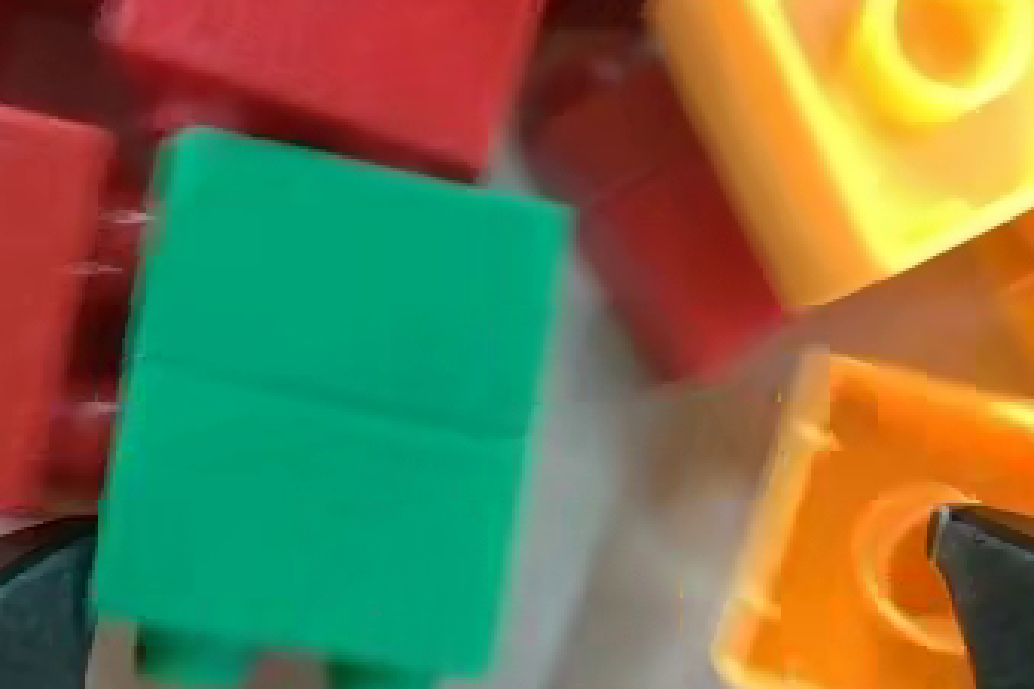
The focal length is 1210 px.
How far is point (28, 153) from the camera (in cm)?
9.2
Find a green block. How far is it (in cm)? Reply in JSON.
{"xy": [309, 275], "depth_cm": 9.1}
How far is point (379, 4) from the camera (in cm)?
9.5
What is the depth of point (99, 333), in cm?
9.9
